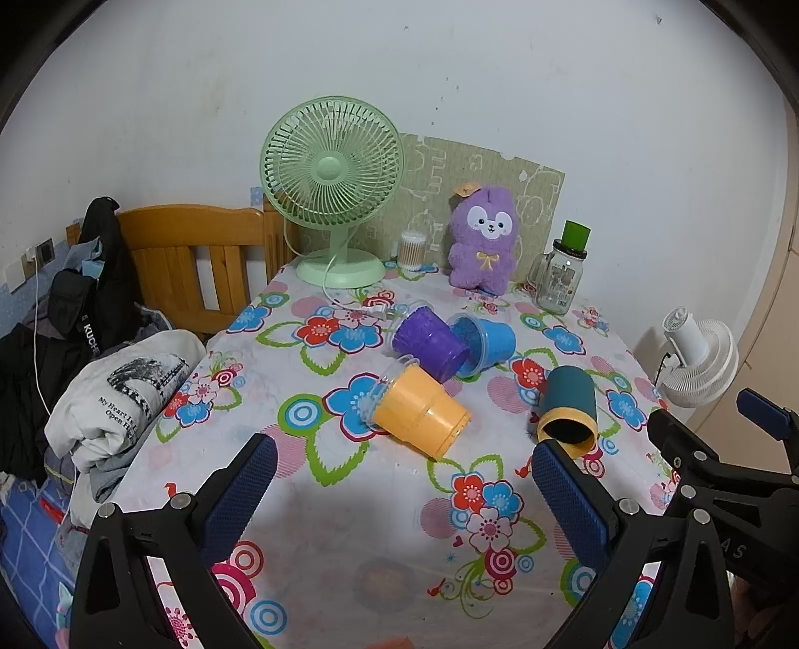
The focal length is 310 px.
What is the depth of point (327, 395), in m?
0.32
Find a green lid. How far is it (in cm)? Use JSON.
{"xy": [576, 236], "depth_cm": 47.8}
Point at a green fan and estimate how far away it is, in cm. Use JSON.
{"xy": [332, 195], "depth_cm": 39.7}
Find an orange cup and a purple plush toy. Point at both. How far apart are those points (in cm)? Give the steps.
Orange cup: at (422, 410), depth: about 24.8 cm
Purple plush toy: at (482, 240), depth: about 53.7 cm
Difference in the image plane: about 28.5 cm
Depth difference = 53.7 - 24.8 = 28.9 cm
Straight-line distance = sqrt(difference in the image plane^2 + depth difference^2) = sqrt(28.5^2 + 28.9^2) = 40.6 cm
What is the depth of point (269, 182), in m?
0.38
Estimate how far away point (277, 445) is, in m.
0.26
